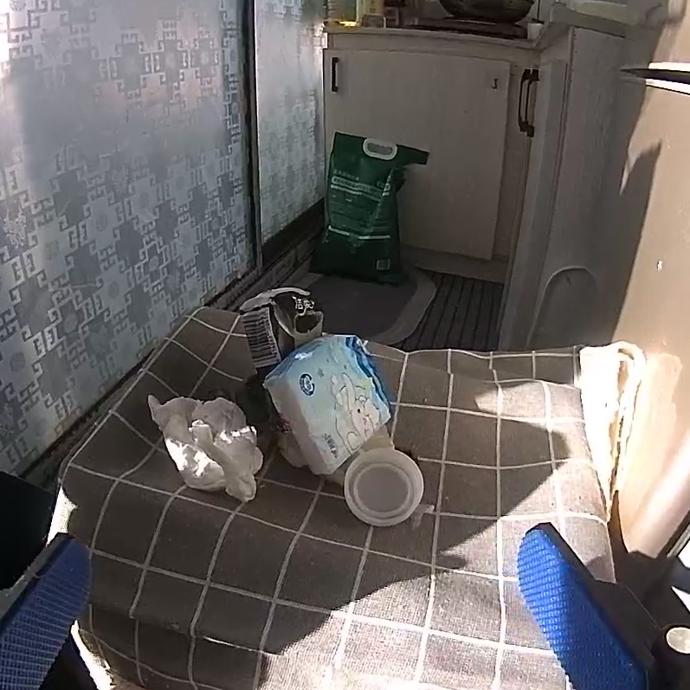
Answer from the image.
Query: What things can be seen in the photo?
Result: A crumpled white tissue, a light blue pack, a dark carton, a round white lid, a cloth, a green bag and white cabinets are in view.
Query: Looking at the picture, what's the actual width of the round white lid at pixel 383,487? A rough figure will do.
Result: From the image, the width of the round white lid at pixel 383,487 is estimated at 4 centimeters.
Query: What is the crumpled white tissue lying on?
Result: The grey cloth
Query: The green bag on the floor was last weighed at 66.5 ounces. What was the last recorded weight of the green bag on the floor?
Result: The green bag was last weighed at 66.5 ounces.
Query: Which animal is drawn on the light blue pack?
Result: Rabbit
